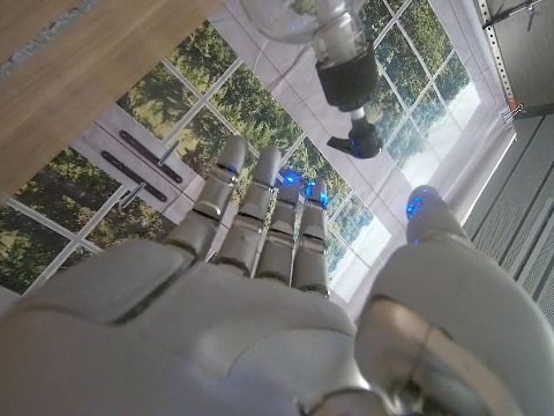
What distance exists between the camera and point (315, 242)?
12.2 centimetres

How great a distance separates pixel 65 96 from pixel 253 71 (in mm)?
326

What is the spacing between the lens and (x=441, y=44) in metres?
0.700

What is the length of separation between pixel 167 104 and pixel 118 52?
154 millimetres

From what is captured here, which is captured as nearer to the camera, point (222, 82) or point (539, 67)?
point (222, 82)

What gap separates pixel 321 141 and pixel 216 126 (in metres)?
0.242

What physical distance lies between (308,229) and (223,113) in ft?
1.599

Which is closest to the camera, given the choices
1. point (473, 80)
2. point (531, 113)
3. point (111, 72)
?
point (111, 72)

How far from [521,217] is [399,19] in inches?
50.45

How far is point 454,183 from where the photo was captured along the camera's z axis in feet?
2.543

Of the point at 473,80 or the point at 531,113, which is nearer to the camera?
the point at 473,80

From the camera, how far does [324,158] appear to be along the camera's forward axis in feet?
2.093

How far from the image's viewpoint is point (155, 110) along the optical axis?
0.521m

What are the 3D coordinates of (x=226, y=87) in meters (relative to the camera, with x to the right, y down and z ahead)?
(-0.097, -0.226, 0.555)

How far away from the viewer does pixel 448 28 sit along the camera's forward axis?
0.700 m

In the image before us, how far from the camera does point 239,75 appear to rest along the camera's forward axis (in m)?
0.560

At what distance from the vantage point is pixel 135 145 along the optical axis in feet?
1.691

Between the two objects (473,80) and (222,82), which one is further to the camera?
(473,80)

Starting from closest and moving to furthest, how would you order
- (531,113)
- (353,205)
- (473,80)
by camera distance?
(353,205), (473,80), (531,113)

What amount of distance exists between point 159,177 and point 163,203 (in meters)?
0.047

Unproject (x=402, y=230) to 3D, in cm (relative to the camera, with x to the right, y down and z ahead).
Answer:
(38.4, 6.4, 73.8)

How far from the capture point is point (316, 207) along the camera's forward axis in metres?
0.132

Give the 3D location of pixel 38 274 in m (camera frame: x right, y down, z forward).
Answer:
(-0.396, 0.105, 0.497)
